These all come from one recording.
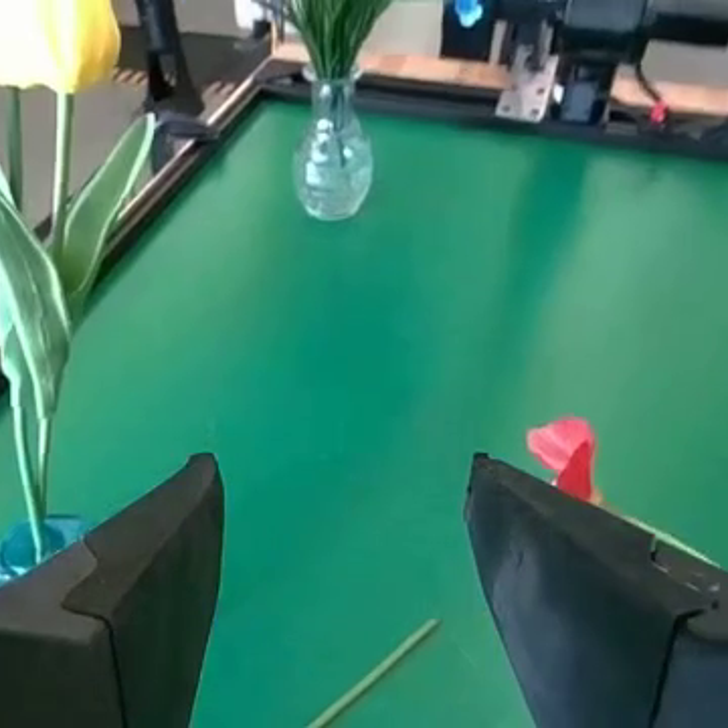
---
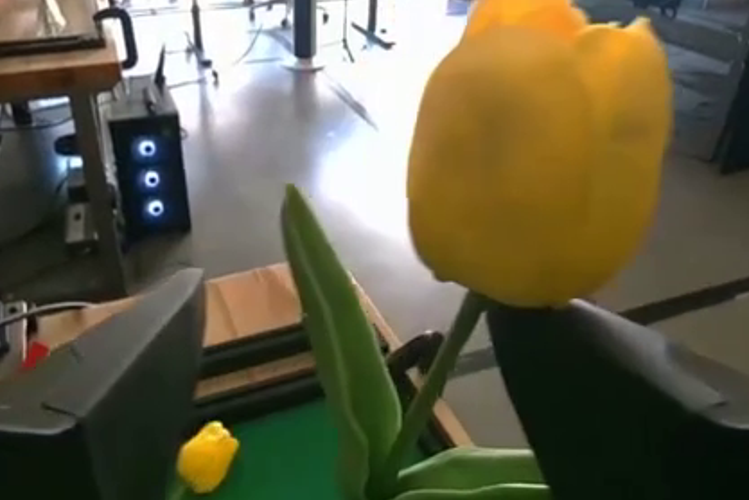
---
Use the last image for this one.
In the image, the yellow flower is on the right.
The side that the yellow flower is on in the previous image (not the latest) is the left.
